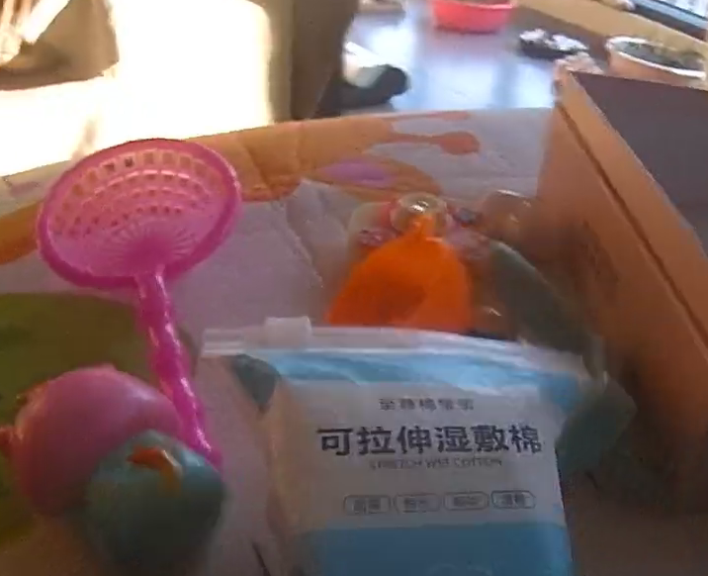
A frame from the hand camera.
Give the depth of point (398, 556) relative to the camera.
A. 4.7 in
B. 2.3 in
A

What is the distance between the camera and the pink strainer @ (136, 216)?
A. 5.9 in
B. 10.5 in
B

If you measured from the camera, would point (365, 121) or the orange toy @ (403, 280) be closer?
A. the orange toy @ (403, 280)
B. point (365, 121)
A

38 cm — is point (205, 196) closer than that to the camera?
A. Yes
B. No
A

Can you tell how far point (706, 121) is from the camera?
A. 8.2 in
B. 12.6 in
B

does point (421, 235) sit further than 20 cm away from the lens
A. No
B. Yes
B

